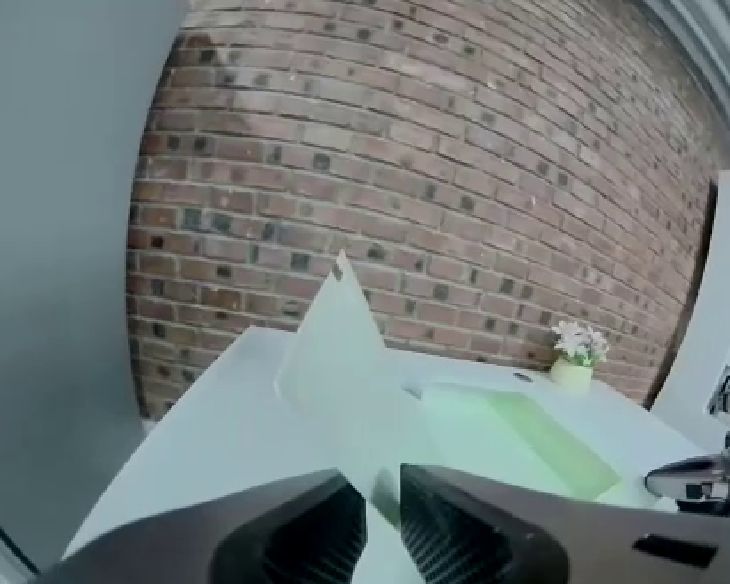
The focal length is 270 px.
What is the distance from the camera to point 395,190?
61.8 centimetres

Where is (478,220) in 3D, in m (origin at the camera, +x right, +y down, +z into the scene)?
(0.286, -0.189, 0.648)

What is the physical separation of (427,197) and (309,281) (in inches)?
13.49

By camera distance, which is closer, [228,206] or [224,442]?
[224,442]

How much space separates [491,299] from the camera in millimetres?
691

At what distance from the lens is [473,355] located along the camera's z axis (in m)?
0.72

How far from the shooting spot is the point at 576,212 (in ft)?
2.18

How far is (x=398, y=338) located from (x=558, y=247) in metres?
0.55

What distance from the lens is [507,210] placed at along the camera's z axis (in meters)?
0.65

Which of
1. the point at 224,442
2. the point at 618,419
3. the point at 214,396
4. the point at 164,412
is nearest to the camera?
the point at 224,442

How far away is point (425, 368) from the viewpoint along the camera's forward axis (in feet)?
1.95

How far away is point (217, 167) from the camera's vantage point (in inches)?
22.43

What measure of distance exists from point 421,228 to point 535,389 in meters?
0.50

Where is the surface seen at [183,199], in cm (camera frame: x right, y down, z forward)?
(-42.5, -22.8, 57.3)

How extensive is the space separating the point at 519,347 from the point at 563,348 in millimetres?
143

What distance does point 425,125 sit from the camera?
23.37 inches

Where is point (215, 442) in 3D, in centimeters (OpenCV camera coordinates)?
(-17.8, 16.9, 26.2)

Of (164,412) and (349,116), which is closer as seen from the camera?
(349,116)

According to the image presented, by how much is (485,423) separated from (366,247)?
0.46 m

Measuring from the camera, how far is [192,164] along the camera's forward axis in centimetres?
56.1

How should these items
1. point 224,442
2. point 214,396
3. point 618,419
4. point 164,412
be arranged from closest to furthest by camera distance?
point 224,442, point 214,396, point 618,419, point 164,412

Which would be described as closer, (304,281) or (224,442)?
(224,442)

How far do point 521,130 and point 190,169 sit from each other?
0.82 meters
